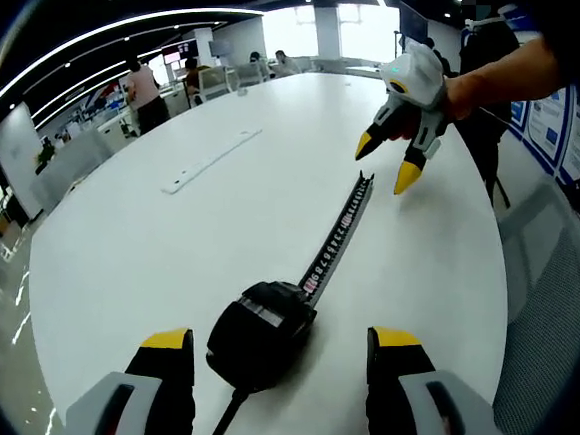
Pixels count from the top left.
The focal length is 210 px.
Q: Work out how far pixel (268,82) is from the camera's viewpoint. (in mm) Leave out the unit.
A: 1253
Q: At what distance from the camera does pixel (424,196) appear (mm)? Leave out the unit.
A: 302
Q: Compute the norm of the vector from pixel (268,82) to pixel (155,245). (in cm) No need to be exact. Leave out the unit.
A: 139
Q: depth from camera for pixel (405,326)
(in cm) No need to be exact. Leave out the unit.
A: 17
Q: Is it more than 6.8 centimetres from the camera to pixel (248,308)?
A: yes
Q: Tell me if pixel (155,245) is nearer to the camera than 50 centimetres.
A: yes
